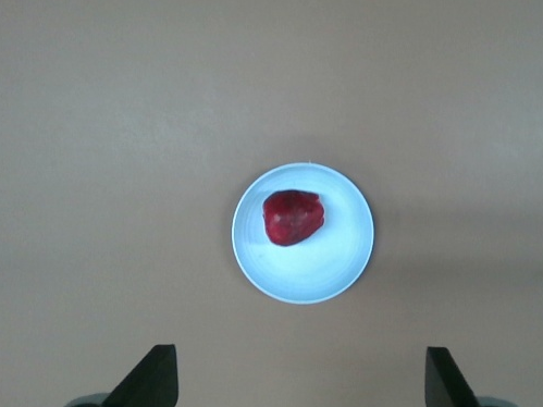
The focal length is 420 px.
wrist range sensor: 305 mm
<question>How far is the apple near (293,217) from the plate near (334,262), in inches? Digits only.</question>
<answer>4.6</answer>
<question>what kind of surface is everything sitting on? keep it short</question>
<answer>plain grayish-beige surface</answer>
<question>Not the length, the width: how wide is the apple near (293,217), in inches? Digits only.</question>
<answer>3.0</answer>
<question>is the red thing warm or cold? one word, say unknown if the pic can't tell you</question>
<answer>Unknown</answer>
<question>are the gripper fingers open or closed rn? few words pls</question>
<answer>open, spread apart</answer>
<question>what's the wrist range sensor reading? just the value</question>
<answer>305 mm</answer>
